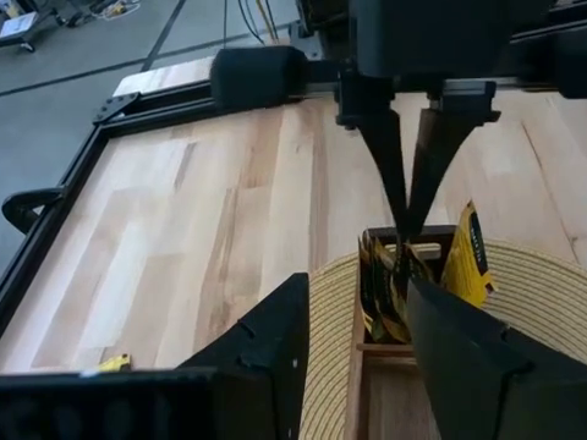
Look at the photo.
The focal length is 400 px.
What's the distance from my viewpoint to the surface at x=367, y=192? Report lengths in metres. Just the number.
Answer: 0.393
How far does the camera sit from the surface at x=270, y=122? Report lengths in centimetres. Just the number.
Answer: 51.3
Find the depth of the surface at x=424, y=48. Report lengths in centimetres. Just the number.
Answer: 11.7
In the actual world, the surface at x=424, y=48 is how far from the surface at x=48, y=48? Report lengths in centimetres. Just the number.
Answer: 425.5
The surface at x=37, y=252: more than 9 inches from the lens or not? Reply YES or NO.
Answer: YES
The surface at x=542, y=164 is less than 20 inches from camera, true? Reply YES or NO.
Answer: YES
